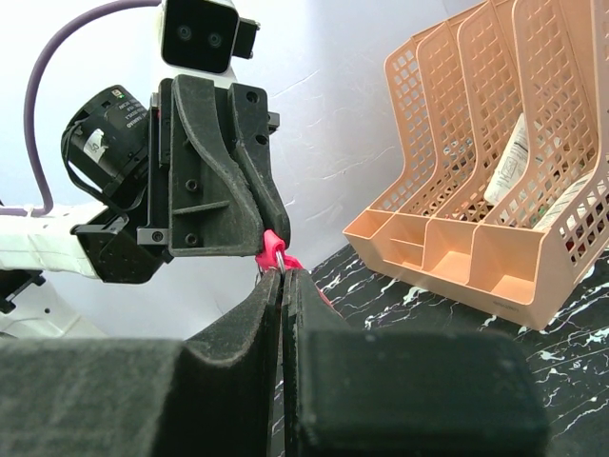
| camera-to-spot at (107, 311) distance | 80.3 centimetres |
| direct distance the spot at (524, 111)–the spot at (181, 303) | 72.5 centimetres |
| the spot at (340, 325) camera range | 8.6 centimetres |
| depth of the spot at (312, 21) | 67.3 centimetres |
